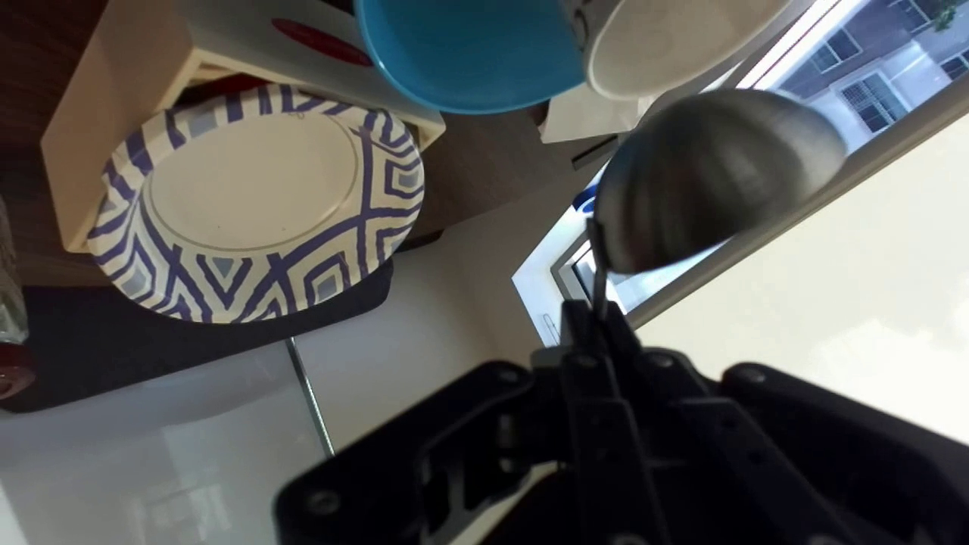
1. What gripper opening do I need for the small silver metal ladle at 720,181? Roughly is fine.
4 cm, roughly.
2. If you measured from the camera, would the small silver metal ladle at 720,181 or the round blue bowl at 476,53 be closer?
The nearer one is the small silver metal ladle.
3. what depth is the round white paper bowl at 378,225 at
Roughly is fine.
Its depth is about 30 cm.
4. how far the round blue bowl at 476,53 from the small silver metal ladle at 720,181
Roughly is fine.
Somewhere around 19 cm.
